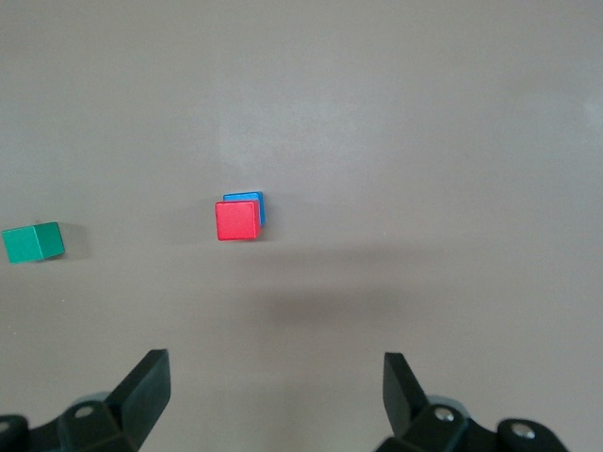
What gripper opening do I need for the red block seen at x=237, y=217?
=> That'd be about 5.5 centimeters.
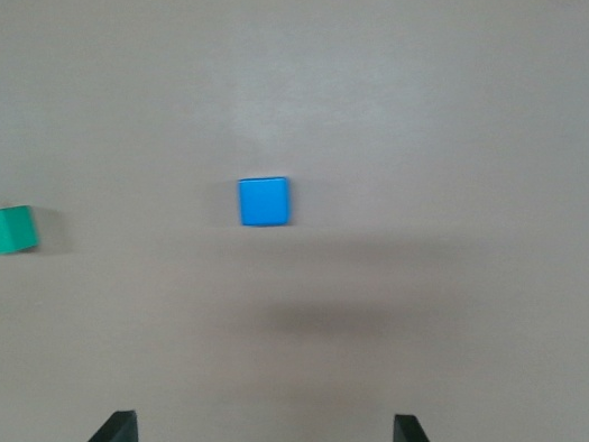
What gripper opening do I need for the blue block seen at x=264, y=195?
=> That'd be about 5.2 centimeters.
